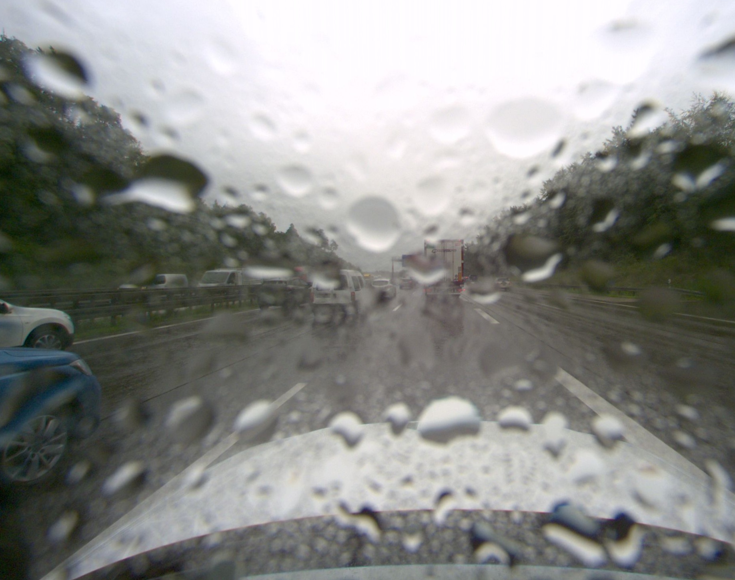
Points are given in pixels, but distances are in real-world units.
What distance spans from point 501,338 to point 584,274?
123 feet

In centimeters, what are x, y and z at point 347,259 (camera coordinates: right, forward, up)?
(-65, 1515, 116)

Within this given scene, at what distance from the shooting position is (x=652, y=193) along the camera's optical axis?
102ft

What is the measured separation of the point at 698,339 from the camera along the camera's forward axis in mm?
7919

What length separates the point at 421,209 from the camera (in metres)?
24.8

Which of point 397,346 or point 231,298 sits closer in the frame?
point 397,346

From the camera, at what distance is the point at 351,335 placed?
15049 millimetres

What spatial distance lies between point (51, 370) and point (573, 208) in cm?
6025

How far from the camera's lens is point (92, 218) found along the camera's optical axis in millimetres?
56850

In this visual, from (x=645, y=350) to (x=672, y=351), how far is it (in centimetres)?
48

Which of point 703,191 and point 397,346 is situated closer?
point 397,346

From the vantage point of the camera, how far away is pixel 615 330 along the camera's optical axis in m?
9.54

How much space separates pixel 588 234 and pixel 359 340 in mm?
47513

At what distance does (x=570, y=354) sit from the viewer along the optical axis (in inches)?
273

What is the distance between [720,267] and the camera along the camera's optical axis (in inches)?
860

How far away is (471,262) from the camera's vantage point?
80.6 ft

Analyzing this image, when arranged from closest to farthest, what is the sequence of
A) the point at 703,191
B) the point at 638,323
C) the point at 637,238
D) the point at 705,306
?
the point at 638,323 < the point at 705,306 < the point at 703,191 < the point at 637,238

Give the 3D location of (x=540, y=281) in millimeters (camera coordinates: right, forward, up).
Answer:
(24495, 51216, 1110)

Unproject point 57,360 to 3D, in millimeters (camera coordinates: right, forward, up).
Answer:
(-2296, 3428, -517)

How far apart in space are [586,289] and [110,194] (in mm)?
65639

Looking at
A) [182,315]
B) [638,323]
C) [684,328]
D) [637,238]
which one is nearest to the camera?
[684,328]

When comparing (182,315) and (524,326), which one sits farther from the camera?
(182,315)

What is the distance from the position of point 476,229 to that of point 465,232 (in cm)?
73
